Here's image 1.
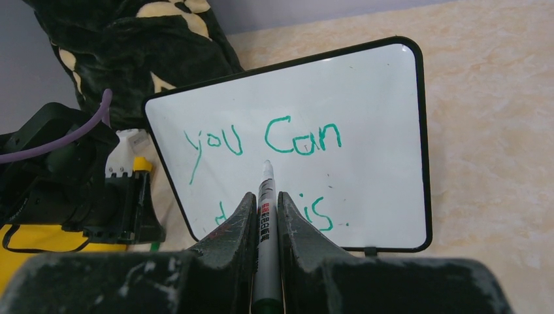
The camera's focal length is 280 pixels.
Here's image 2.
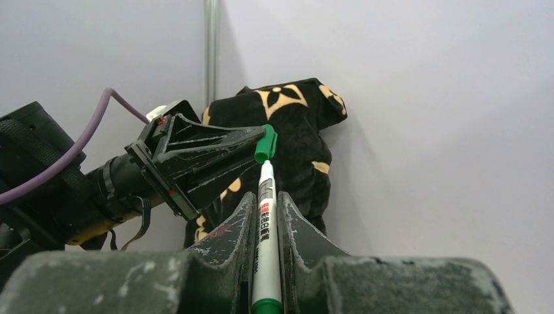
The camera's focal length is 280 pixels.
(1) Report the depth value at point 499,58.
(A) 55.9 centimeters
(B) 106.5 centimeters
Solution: A
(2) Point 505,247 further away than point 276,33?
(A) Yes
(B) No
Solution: B
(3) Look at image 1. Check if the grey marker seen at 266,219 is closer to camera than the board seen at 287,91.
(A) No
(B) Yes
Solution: B
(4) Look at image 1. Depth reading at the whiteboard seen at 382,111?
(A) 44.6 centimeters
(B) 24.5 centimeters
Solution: B
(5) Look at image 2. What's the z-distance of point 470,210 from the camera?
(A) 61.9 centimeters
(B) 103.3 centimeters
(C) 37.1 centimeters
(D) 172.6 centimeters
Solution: A
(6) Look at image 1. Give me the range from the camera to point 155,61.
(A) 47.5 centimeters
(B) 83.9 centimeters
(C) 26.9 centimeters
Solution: A
